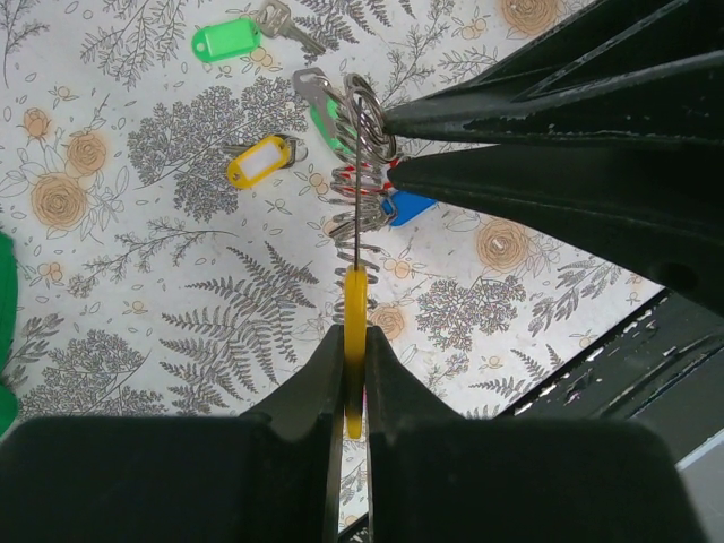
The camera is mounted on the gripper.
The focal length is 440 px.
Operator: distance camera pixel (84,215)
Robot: About 31.5 cm.
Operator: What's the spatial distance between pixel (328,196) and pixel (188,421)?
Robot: About 29.5 cm.
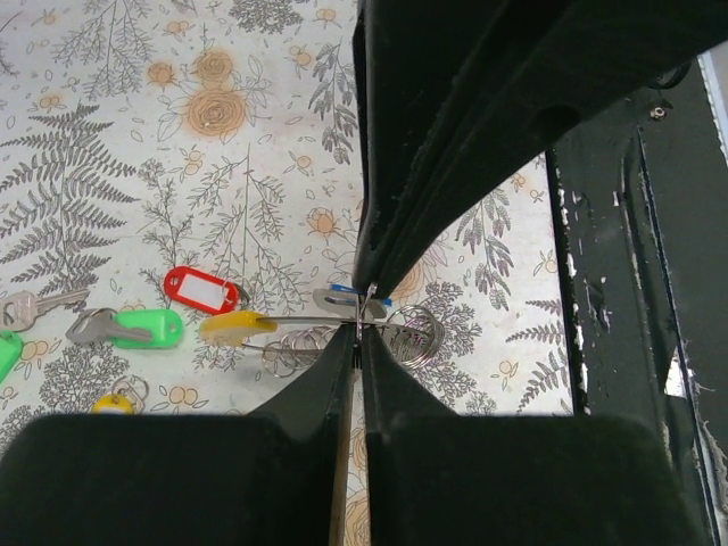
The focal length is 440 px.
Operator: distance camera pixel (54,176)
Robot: About 29.7 cm.
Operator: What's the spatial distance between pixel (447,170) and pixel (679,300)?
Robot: About 25.7 cm.
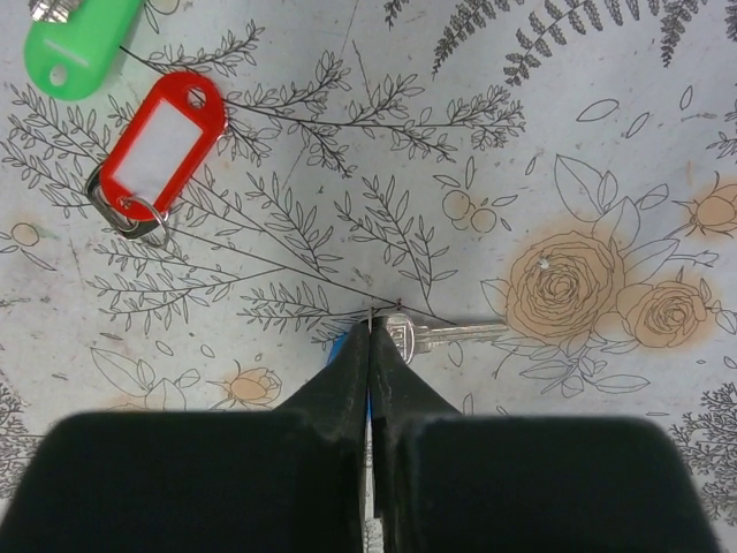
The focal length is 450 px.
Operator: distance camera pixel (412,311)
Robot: About 15.6 cm.
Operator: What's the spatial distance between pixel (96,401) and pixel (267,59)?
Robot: About 13.8 cm.
